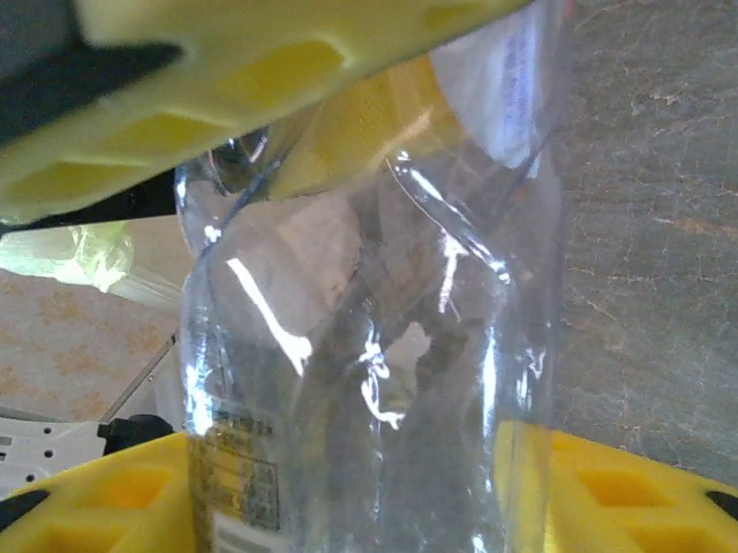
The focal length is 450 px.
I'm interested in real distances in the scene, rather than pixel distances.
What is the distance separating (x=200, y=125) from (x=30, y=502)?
57 millimetres

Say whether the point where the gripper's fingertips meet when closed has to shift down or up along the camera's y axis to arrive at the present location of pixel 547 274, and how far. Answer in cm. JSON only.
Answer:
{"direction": "up", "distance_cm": 3.4}

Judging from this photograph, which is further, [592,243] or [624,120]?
[624,120]

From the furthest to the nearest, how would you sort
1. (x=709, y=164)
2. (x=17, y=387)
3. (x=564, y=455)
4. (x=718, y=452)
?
1. (x=17, y=387)
2. (x=709, y=164)
3. (x=718, y=452)
4. (x=564, y=455)

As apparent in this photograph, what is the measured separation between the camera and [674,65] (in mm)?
380

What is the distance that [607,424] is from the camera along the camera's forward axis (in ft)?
0.94

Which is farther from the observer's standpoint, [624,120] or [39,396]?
[39,396]

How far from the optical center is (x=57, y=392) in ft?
2.18

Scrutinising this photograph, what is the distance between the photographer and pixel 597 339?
1.031 ft

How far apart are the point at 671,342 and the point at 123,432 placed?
423 mm

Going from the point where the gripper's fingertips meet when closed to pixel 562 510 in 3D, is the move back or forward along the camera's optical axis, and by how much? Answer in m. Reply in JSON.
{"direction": "back", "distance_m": 0.025}

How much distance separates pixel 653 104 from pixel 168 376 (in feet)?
2.21

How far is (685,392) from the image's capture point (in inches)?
10.56

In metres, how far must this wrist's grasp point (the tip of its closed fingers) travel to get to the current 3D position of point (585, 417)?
0.25

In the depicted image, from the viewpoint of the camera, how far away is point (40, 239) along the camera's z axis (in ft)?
1.10

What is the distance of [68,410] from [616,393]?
751 millimetres

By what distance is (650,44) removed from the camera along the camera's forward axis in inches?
15.92

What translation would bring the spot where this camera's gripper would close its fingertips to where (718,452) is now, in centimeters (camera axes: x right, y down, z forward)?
(19.0, 6.4, 15.3)

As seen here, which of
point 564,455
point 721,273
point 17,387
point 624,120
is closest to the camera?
point 564,455

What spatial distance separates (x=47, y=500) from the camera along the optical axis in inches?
2.40

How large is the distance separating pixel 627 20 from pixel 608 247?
0.840 ft

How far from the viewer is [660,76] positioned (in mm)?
382

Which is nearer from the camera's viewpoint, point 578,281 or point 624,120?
point 578,281

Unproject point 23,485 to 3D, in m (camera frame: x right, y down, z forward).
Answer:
(-0.253, 0.154, 0.324)

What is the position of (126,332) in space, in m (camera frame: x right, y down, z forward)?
(-0.371, 0.090, 0.672)

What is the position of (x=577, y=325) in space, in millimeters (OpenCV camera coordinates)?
(149, 39, 328)
